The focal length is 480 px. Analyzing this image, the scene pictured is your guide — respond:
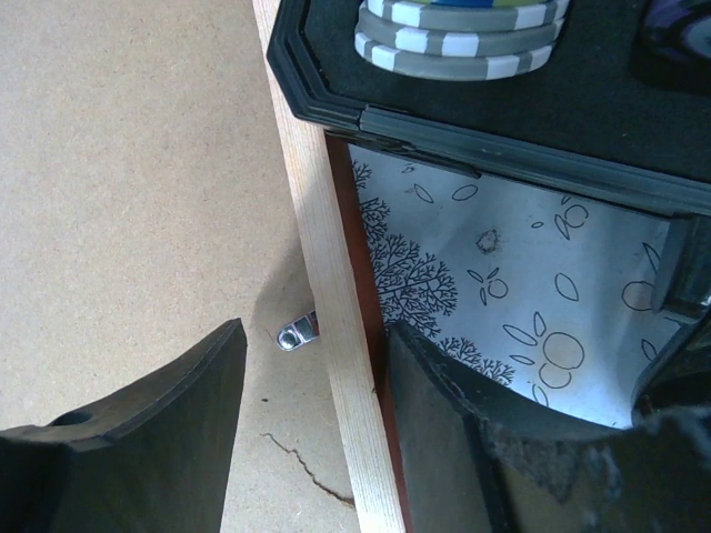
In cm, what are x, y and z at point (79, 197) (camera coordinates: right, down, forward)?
(-11.8, -3.0, 19.5)

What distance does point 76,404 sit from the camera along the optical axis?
204 mm

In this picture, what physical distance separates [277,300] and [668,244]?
11.3cm

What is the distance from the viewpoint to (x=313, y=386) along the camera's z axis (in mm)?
164

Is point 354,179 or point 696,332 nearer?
point 696,332

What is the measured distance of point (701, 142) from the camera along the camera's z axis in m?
0.081

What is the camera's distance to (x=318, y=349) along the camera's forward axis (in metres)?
0.162

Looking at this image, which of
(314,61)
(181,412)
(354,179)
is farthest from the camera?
(354,179)

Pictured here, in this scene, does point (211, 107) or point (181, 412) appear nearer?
point (181, 412)

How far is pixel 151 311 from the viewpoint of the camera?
187 mm

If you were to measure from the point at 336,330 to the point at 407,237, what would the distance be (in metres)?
0.036

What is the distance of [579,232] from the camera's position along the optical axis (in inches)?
5.31

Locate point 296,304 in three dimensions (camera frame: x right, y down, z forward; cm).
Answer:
(-2.1, 1.3, 16.3)

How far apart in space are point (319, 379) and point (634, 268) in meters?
0.099

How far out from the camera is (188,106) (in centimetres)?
17.3

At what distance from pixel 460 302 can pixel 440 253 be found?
16 mm

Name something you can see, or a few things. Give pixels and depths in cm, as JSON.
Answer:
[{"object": "board", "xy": [64, 167], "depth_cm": 19.7}]

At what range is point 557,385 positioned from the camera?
0.458 feet
